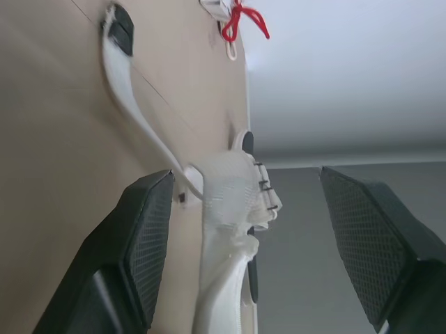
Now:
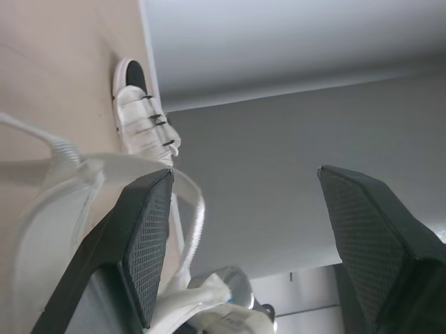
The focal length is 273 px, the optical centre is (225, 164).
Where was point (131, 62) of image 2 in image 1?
[247, 132]
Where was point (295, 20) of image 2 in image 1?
[391, 97]
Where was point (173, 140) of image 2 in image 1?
[275, 206]
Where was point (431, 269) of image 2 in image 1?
on the gripper
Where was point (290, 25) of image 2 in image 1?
[386, 101]
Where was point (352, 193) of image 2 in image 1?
on the gripper
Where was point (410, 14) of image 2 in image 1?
out of view
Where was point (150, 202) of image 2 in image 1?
on the gripper
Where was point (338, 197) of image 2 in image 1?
on the gripper
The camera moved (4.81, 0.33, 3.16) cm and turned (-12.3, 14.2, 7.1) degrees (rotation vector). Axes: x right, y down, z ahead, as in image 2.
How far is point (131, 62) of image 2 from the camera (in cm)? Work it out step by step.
In image 1: (247, 132)
Lens distortion: small
With the camera's turn undone = (247, 132) rotated by (12.3, -14.2, -7.1) degrees = (170, 71)
Shift in x = 170 - 131 = 39 px
Pixels from centre = 170 - 225 = -55 px
Depth = (focal length × move right - pixels from centre × move ahead) / shift = (273 × 4.81 - (-55) × 3.16) / 39 = (1313.13 - (-173.8)) / 39 = 1486.93 / 39 = 38.1 cm
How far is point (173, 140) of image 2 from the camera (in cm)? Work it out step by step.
In image 1: (275, 206)
Lens distortion: small
With the camera's turn undone = (275, 206) rotated by (12.3, -14.2, -7.1) degrees = (208, 145)
Shift in x = 208 - 173 = 35 px
Pixels from centre = 208 - 225 = -17 px
Depth = (focal length × move right - pixels from centre × move ahead) / shift = (273 × 4.81 - (-17) × 3.16) / 35 = (1313.13 - (-53.72)) / 35 = 1366.85 / 35 = 39.1 cm
